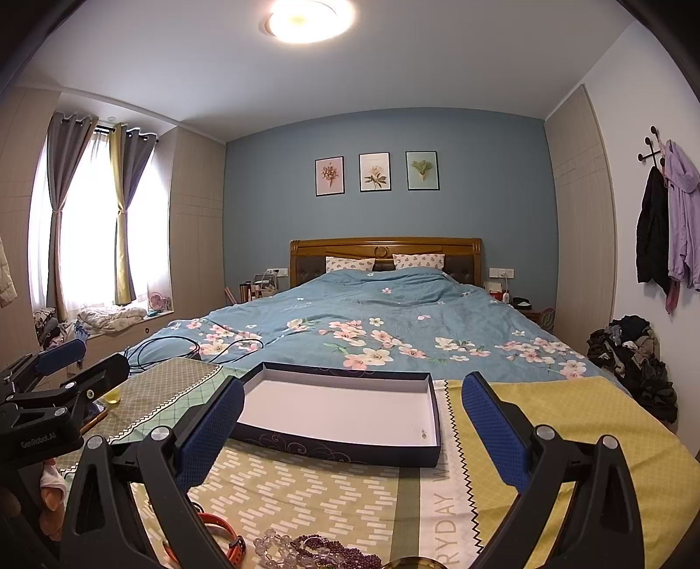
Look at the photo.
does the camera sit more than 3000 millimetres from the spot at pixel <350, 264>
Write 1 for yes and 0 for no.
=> 0
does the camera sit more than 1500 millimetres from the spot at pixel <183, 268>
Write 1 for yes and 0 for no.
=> 1
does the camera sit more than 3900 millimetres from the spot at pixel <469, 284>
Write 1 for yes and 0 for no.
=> 0
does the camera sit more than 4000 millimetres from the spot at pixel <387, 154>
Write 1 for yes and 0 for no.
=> 0
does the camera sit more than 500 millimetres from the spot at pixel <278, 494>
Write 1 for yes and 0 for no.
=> 0
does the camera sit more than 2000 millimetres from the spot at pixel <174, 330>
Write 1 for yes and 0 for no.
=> 0
